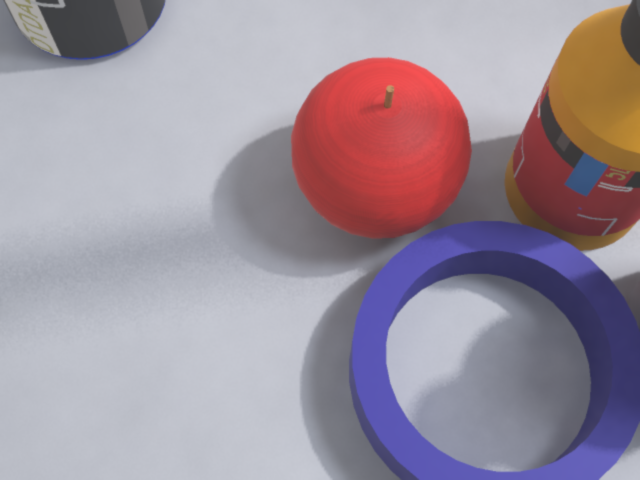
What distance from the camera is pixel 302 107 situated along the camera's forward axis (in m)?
0.301

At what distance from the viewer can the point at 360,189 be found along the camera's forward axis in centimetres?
28.3

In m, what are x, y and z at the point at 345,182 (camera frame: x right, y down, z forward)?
(0.008, -0.019, 0.284)

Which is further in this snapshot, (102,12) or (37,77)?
(37,77)

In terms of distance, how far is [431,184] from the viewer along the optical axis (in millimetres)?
285

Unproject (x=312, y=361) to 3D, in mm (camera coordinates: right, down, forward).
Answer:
(-3, 44, 310)

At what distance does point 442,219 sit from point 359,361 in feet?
0.247

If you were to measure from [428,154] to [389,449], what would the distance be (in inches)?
3.80

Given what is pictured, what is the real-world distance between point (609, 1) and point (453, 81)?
82 millimetres

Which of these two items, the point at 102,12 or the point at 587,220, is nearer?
the point at 587,220

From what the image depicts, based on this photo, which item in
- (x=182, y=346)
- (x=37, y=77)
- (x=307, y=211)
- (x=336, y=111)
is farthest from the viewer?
(x=37, y=77)

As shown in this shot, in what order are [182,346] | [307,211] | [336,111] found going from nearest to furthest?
[336,111] → [182,346] → [307,211]

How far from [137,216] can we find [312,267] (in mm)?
71

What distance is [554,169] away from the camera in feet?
0.945

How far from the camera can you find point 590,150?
26.6cm

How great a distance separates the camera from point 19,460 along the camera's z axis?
296 mm

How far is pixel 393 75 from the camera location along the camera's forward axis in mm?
288

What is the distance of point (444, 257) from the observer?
0.300 m

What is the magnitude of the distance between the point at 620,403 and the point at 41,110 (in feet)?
0.808

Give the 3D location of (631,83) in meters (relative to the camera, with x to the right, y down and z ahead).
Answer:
(0.090, -0.045, 0.246)

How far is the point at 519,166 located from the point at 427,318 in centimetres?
6.5

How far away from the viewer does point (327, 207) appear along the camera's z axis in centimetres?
29.5
